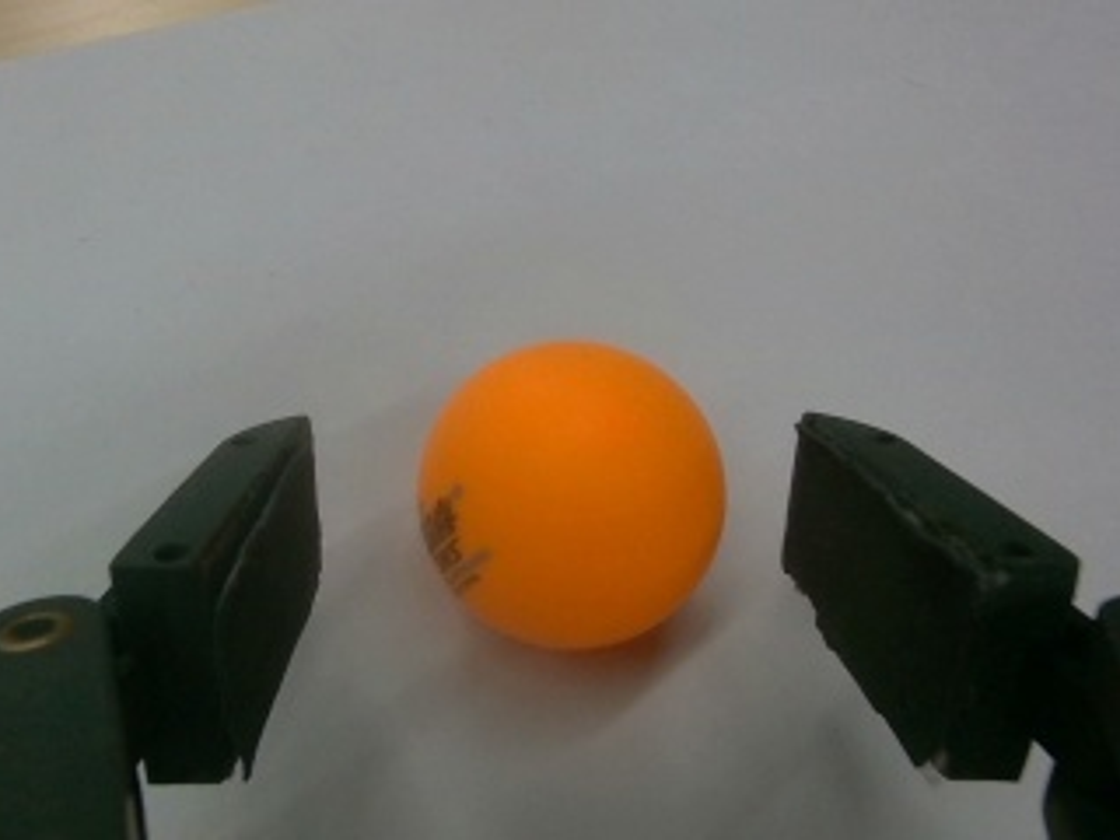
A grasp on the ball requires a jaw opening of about 37 millimetres.
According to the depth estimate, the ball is 86 millimetres from the camera.
